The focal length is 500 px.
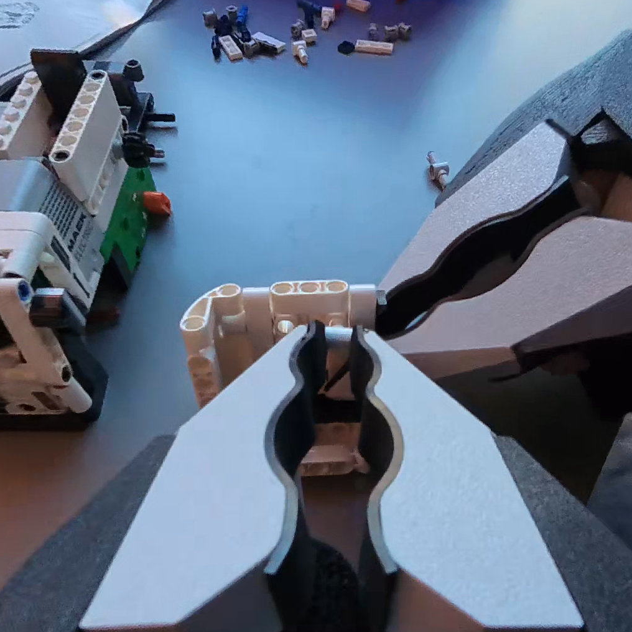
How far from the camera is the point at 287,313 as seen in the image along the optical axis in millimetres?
154

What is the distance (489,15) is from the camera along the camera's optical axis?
38.6 centimetres

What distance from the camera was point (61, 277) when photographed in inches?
6.90

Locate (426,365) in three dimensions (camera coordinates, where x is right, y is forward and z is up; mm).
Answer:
(34, 148, -17)

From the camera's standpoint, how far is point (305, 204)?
0.864 ft

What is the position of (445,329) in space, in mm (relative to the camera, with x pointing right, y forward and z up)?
(39, 145, -6)

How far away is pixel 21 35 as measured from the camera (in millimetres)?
358

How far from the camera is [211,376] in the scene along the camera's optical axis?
0.147 metres

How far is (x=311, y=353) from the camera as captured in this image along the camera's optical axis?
0.415ft

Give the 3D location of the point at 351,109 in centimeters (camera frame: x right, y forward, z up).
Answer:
(2.3, 31.6, 11.5)

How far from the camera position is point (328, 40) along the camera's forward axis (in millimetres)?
366

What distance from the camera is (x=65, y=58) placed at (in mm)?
207
